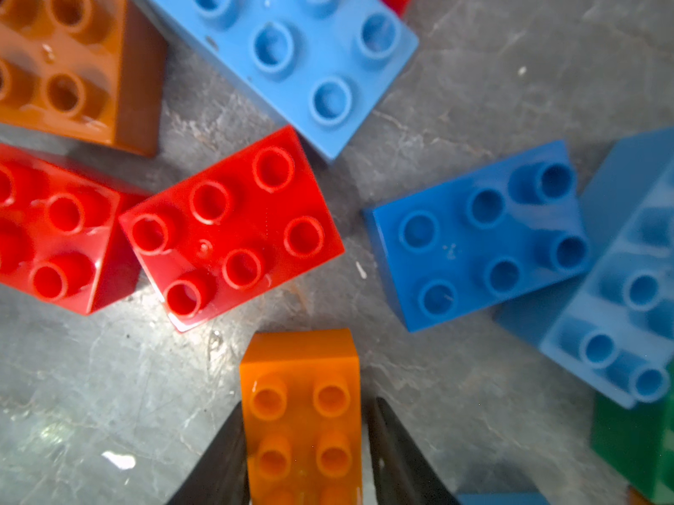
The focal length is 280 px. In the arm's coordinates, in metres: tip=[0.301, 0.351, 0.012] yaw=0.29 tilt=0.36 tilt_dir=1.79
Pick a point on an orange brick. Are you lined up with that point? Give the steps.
Orange brick: pixel (301, 415)
Going straight down, the gripper lands at: (314, 413)
Offset right in the image ≈ -0.004 m
Offset up in the image ≈ 0.012 m
Image right, in the arm's axes = (cos(yaw), sin(yaw)) = (cos(0.29), sin(0.29)) = (0.958, 0.286)
Image up, in the arm's axes = (-sin(yaw), cos(yaw)) = (-0.286, 0.958)
Move = offset right · image right + offset up · image up = -0.004 · (0.958, 0.286) + 0.012 · (-0.286, 0.958) = (-0.007, 0.010) m
Target = tip + move = (0.301, 0.351) + (-0.007, 0.010) = (0.294, 0.361) m
Length of the move = √((-0.007)² + 0.010²) = 0.012 m
Lined up (within 0.02 m)? 0.012 < 0.02, so yes
